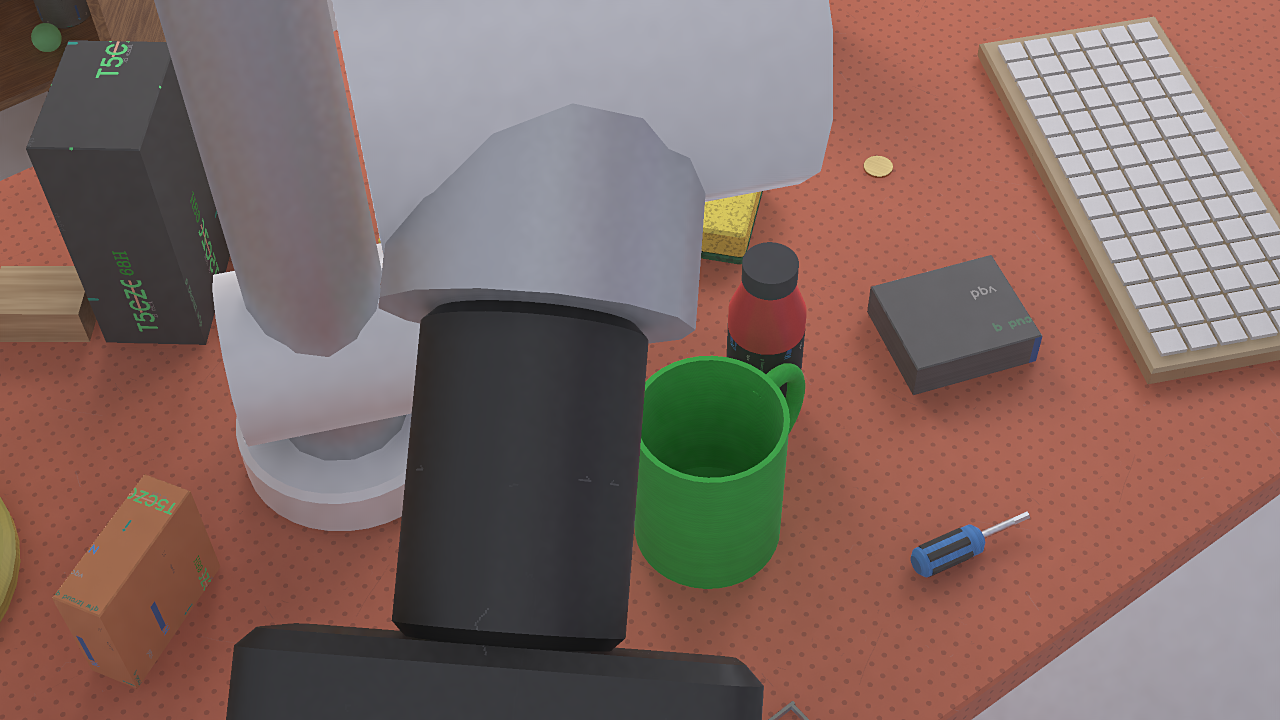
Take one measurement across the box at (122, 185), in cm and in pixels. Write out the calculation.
Actual size ≈ 18.6 cm
Opposite edges: (80, 41), (170, 343)
Size in the image = √((170 - 80)² + (343 - 41)²) = 315 px
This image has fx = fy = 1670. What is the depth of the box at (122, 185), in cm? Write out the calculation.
Distance = focal length · actual size / size in the image = 1670 · 18.6 / 315 = 98.6 cm
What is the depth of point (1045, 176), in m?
1.088
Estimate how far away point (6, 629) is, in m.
0.898
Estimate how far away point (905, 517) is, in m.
0.934
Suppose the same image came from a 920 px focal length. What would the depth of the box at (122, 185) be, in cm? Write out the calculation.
Distance = focal length · actual size / size in the image = 920 · 18.6 / 315 = 54.3 cm
